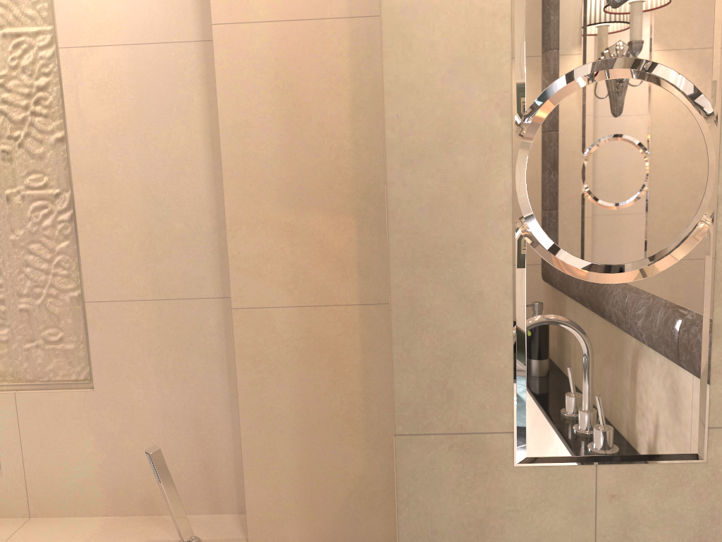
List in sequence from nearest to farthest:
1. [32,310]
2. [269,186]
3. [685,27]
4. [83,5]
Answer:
[685,27] < [269,186] < [83,5] < [32,310]

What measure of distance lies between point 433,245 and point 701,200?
0.28m

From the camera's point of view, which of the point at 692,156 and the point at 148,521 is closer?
the point at 692,156

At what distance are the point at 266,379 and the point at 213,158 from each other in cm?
57

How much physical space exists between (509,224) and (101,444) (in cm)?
143

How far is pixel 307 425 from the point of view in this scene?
4.94 feet

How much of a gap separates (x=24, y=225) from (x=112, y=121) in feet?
1.22

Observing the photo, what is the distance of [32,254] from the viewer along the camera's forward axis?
65.1 inches

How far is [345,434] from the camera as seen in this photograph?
1.51m

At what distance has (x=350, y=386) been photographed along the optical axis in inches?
58.6

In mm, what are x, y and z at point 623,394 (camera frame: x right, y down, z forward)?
(287, 134, 682)

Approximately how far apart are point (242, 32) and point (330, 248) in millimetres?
516

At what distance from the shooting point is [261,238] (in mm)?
1445

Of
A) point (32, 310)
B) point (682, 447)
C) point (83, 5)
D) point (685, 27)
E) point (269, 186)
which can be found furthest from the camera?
point (32, 310)

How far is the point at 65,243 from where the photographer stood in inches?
64.7

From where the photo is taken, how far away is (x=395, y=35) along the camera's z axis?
0.64 meters

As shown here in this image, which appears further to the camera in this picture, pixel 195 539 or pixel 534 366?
pixel 195 539

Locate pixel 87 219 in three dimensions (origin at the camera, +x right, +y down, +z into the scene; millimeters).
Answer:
(-701, -133, 1605)

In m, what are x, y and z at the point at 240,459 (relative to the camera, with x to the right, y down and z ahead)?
(-0.32, 0.51, 1.68)

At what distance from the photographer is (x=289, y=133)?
141 cm

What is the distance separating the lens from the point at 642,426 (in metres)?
0.69

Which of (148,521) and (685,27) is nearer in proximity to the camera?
(685,27)

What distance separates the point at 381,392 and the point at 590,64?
100 cm
